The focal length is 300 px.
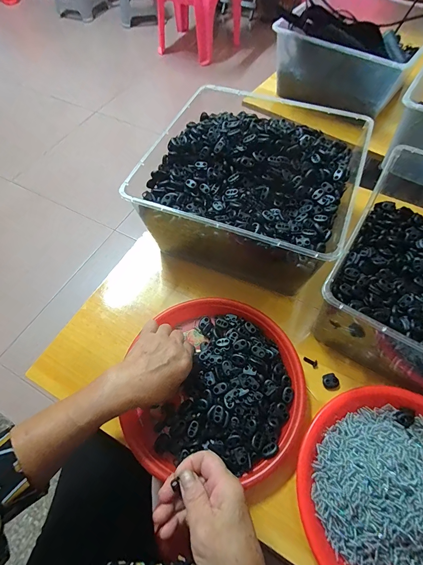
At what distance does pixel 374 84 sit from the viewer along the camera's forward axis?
0.636 metres

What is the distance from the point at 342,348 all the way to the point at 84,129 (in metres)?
1.832

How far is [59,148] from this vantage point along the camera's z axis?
65.11 inches

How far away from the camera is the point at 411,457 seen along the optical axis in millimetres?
336

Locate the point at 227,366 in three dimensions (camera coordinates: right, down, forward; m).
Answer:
(0.021, 0.111, 0.396)

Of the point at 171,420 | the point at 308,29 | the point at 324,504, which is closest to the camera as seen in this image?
the point at 324,504

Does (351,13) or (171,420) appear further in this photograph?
(351,13)

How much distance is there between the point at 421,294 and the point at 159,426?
419 mm

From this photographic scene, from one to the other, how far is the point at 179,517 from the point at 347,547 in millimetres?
183

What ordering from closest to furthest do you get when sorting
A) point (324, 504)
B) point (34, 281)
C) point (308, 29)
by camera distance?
point (324, 504) < point (308, 29) < point (34, 281)

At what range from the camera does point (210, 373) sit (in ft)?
1.300

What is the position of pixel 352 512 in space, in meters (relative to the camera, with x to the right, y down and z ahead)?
(0.148, 0.242, 0.315)

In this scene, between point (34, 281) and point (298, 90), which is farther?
point (34, 281)

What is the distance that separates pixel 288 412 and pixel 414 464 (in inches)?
5.56

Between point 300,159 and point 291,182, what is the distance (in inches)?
1.60

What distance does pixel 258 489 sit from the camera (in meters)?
0.352

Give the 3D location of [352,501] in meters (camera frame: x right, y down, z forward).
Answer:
(0.150, 0.232, 0.317)

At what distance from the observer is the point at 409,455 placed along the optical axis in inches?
13.22

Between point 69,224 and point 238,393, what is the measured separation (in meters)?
1.095

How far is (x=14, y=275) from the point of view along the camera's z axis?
3.836ft

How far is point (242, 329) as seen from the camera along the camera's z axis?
0.432 m

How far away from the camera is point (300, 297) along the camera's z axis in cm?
61.4

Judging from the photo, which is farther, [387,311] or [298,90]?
[298,90]
